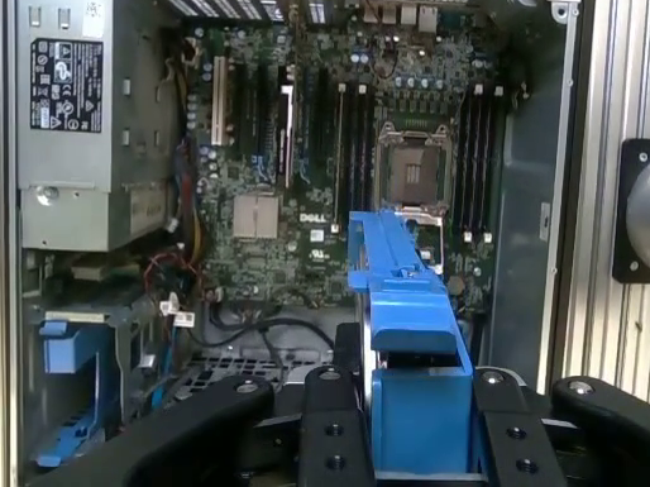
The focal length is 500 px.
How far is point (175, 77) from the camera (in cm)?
47.7
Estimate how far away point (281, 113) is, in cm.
43.4
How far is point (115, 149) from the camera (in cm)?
36.7
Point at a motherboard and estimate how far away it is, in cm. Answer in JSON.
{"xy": [316, 125], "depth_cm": 50.3}
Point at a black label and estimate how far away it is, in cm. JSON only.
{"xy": [66, 66], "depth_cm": 35.1}
